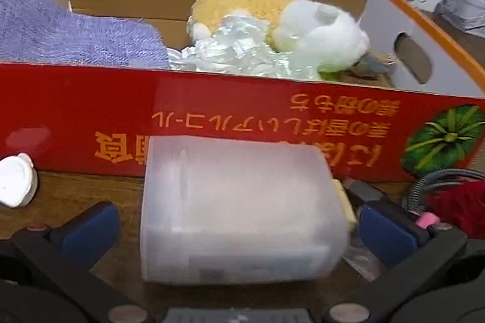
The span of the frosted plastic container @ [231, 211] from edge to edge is 82mm.
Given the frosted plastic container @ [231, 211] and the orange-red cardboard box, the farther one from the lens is the orange-red cardboard box.
